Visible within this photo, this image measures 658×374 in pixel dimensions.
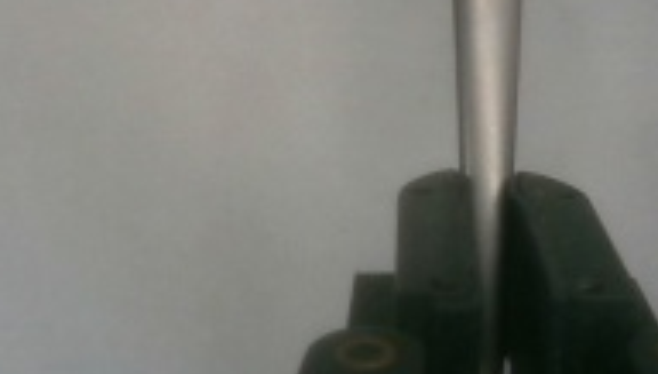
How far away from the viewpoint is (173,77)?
0.558ft

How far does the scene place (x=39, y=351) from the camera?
0.168 m

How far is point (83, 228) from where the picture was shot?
0.170 metres

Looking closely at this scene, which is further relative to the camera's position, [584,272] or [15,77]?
[15,77]

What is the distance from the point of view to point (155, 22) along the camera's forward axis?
17.3 cm

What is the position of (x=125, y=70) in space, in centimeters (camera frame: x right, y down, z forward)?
(-4.5, -2.6, 17.2)

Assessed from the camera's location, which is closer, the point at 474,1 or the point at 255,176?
the point at 474,1

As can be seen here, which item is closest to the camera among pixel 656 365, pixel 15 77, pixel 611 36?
pixel 656 365

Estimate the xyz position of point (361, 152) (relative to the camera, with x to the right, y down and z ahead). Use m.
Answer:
(0.007, -0.007, 0.160)

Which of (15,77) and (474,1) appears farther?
(15,77)

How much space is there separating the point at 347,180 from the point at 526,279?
0.268 ft

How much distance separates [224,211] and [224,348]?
0.029 m

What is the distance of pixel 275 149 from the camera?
0.163 m

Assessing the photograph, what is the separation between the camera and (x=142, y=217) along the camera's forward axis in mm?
167

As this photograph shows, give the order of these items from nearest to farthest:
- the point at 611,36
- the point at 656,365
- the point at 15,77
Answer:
the point at 656,365
the point at 611,36
the point at 15,77

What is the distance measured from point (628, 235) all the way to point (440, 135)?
4.4 centimetres

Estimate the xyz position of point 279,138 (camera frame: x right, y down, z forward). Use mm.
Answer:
(-10, -10, 164)

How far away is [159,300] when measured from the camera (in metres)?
0.164

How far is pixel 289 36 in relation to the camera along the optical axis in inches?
6.54

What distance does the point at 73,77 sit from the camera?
0.175m

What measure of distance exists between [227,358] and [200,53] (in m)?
0.067

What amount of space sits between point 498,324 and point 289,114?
0.088 meters
